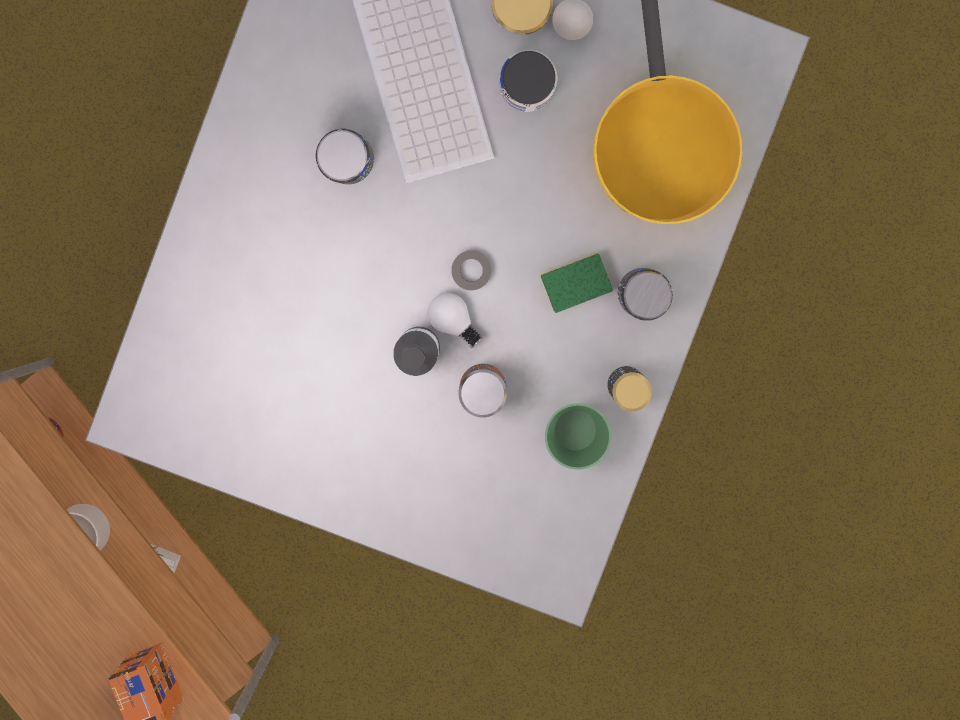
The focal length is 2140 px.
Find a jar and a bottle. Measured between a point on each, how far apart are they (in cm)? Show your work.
Jar: at (528, 80), depth ≈ 285.1 cm
Bottle: at (416, 351), depth ≈ 279.6 cm
Gap across the image ≈ 39.0 cm
Depth gap = 285.1 − 279.6 = 5.5 cm
Straight-line distance = √(gap across the image² + depth gap²) = √(39.0² + 5.5²) = 39.4 cm
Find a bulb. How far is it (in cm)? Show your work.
Pixel: (452, 317)
Edge pixels: (434, 299), (477, 342)
Size in the image = √((477 − 434)² + (342 − 299)²) = 61 px
True size ≈ 8.7 cm
Depth = focal length × true size ÷ size in the image = 2140 × 8.7 ÷ 61 = 305.2 cm
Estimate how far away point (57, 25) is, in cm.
388.9
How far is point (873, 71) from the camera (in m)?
3.889
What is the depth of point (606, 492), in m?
3.039
